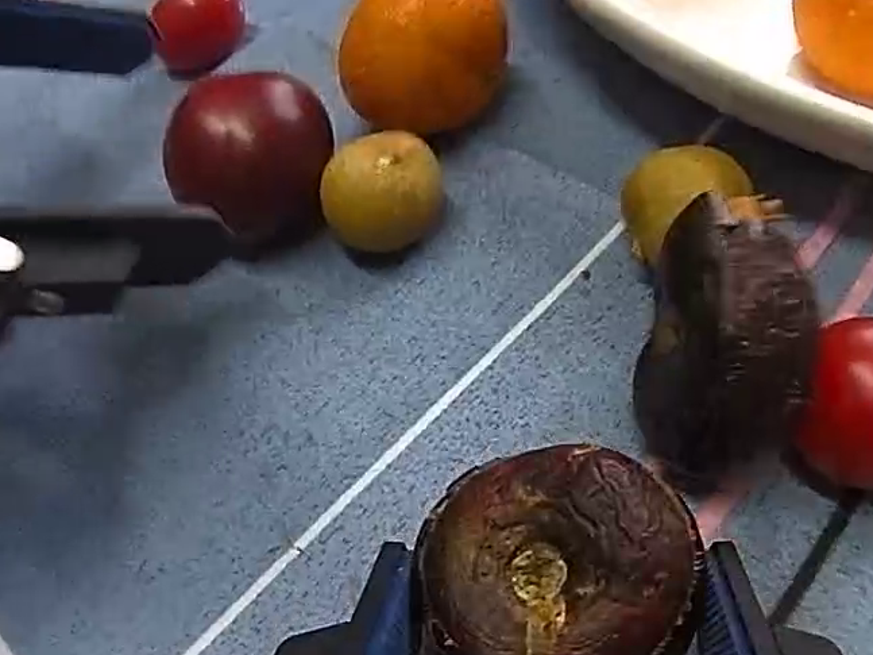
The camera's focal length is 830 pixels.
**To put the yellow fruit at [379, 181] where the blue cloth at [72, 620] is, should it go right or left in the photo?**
left

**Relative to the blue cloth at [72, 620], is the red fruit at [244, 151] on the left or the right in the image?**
right

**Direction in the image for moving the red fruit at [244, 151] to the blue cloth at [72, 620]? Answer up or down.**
down

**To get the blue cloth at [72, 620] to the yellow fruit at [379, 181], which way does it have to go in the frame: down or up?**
up

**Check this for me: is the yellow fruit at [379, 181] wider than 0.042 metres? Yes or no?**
no

